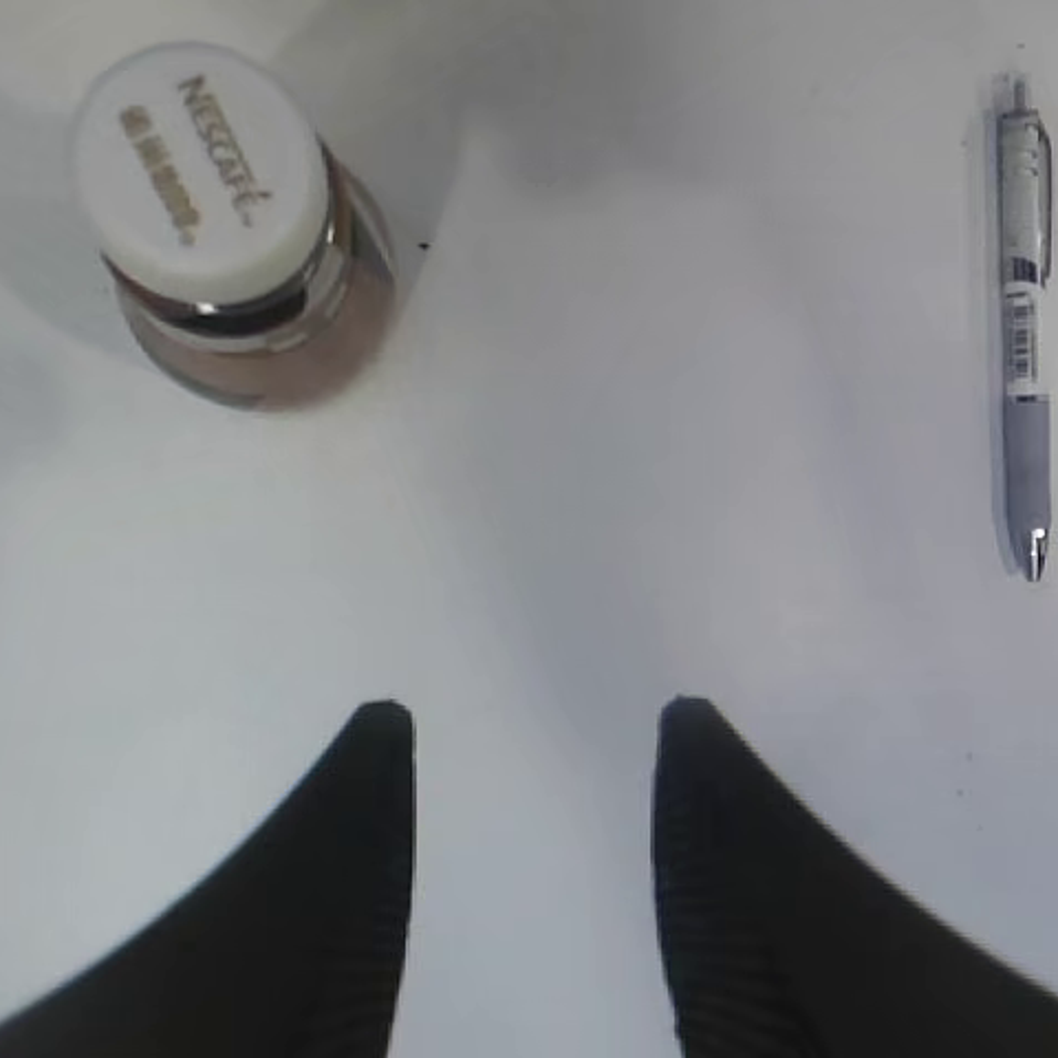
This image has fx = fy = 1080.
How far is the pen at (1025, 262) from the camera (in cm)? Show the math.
True size ≈ 14.8 cm
Opposite edges: (1022, 82), (1033, 580)
Size in the image = √((1033 - 1022)² + (580 - 82)²) = 498 px
Depth = focal length · true size / size in the image = 1080 · 14.8 / 498 = 32.1 cm
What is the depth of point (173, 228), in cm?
13.9
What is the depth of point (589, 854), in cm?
32.1
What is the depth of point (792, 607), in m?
0.326
